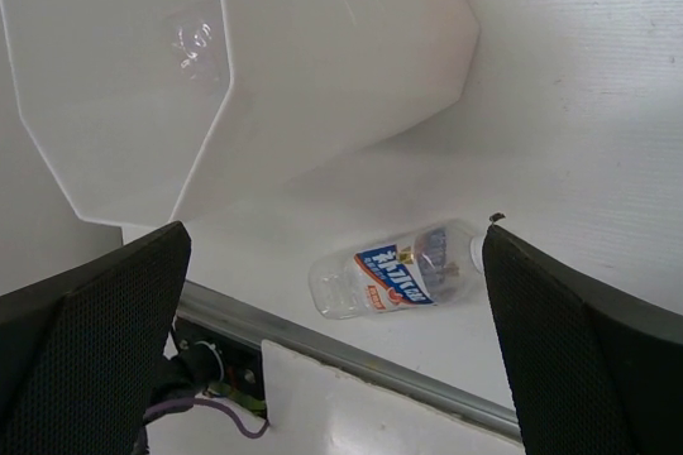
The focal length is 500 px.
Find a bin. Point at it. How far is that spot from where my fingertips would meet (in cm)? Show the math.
Where the fingertips would meet: pixel (334, 231), depth ≈ 14.9 cm
Bin: pixel (115, 54), depth ≈ 32.1 cm
Ahead = object depth - fingertip depth = 32.1 - 14.9 = 17.2 cm
Right of the fingertips ≈ -15.0 cm
Down from the fingertips ≈ -9.5 cm
Total distance = √(ahead² + right² + down²) = √(17.2² + (-15.0)² + (-9.5)²) = 24.7 cm
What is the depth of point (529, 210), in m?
0.414
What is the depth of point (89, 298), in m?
0.095
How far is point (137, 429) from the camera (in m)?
0.117
